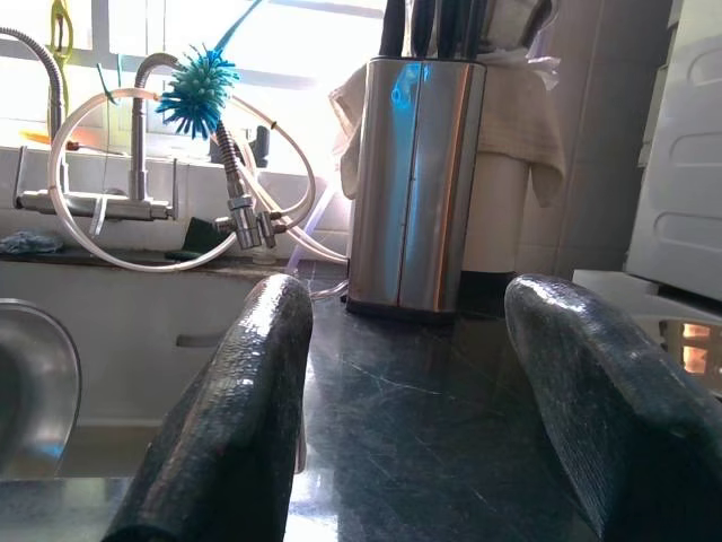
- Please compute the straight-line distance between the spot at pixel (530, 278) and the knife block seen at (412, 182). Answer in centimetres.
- ~32.8 cm
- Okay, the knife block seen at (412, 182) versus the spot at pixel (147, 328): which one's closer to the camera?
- the knife block seen at (412, 182)
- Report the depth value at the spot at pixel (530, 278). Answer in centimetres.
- ~9.8 cm
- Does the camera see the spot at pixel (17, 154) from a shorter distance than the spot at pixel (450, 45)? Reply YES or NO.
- NO
